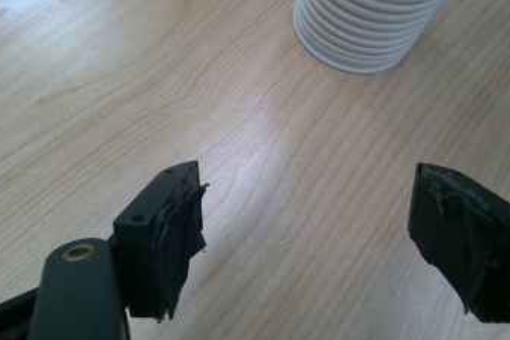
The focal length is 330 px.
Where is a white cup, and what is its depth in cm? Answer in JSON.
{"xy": [358, 32], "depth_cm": 15.7}
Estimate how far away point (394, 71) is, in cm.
18.8
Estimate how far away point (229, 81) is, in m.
0.171
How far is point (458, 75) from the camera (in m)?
0.192
